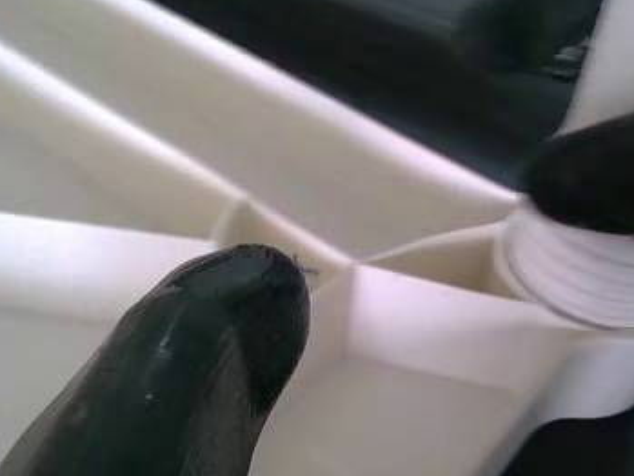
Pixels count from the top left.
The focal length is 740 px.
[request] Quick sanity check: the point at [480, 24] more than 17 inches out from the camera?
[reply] no
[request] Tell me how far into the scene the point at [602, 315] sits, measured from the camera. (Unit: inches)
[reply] It's roughly 7.0 inches from the lens.
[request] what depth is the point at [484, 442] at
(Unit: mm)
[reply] Estimated at 187 millimeters.
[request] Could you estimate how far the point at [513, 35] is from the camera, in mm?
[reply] 191 millimeters, roughly.
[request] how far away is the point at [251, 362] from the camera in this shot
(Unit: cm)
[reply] It's 8.4 centimeters away.
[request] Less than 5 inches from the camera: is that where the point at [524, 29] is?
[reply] no
